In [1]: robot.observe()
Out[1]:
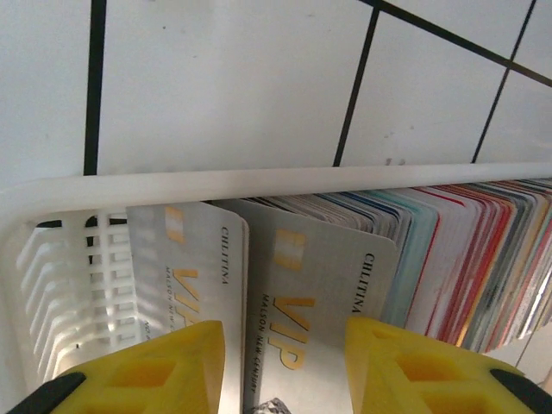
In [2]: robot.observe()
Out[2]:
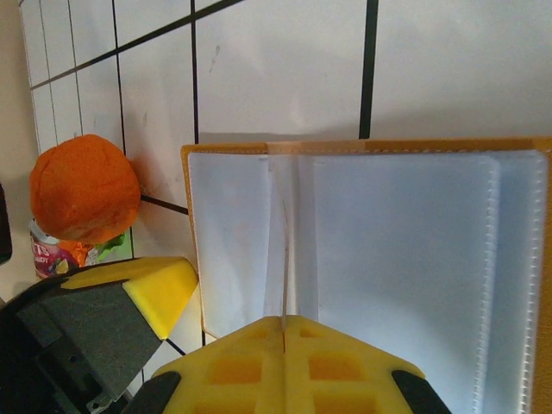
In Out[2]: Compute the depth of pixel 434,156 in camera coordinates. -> 3.4 inches.
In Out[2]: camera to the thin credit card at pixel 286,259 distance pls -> 5.0 inches.
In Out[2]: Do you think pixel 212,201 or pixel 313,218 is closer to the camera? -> Pixel 313,218.
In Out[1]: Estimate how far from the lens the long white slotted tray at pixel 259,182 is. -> 3.7 inches.
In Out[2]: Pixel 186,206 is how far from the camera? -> 7.7 inches.
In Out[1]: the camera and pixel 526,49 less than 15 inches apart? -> Yes.
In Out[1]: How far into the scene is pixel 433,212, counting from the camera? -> 4.4 inches.
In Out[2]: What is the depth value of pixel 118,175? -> 8.0 inches.
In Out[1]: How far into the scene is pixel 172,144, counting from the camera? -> 4.8 inches.
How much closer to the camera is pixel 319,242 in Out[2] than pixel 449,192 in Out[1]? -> 0.8 inches.
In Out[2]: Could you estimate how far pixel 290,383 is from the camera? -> 2.4 inches.
